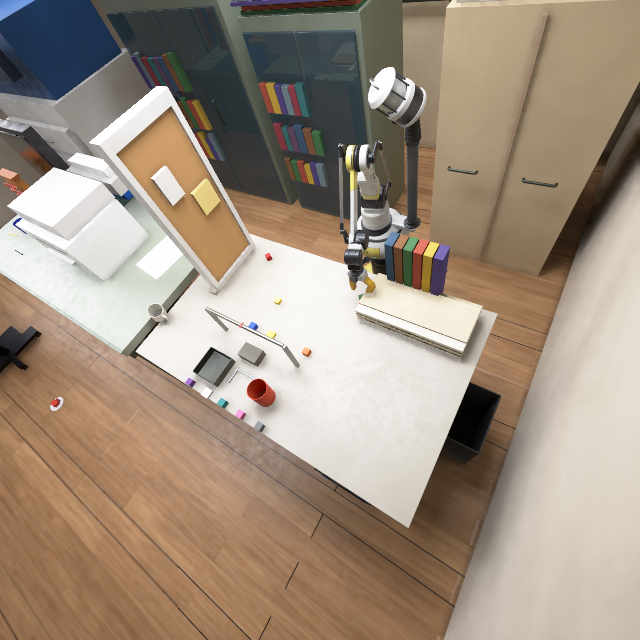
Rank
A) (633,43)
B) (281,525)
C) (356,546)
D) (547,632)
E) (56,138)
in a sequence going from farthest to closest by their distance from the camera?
(56,138) → (281,525) → (356,546) → (633,43) → (547,632)

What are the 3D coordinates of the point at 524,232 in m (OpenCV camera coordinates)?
(1.350, -0.578, 2.230)

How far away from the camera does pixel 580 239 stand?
100.55 inches

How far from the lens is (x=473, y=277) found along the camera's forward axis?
2593 mm

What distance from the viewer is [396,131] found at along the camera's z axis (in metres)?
2.633

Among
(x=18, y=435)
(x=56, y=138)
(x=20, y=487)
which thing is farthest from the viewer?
(x=56, y=138)

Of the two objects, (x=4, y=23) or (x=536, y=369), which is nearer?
(x=536, y=369)

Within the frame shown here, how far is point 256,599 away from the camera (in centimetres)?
187.5

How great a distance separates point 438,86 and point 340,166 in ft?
7.624

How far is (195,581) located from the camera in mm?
1984

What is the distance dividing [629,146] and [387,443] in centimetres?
245.8

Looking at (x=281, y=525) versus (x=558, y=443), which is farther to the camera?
(x=281, y=525)

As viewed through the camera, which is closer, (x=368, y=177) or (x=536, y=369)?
(x=368, y=177)

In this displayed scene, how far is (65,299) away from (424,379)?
2392 mm

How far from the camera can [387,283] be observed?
170.5 cm

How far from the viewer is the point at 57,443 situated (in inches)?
105.13

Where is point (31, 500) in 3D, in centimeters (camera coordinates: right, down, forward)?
(-211.3, 132.2, 247.4)

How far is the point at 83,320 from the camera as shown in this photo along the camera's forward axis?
7.134 ft

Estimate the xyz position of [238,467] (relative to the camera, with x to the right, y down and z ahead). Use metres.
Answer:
(-0.546, 0.988, 2.262)

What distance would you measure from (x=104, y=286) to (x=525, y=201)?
2768 mm

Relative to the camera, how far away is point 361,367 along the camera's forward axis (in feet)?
5.329

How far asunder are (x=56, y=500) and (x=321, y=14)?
3.588 metres

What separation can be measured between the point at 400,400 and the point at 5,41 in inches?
159.15
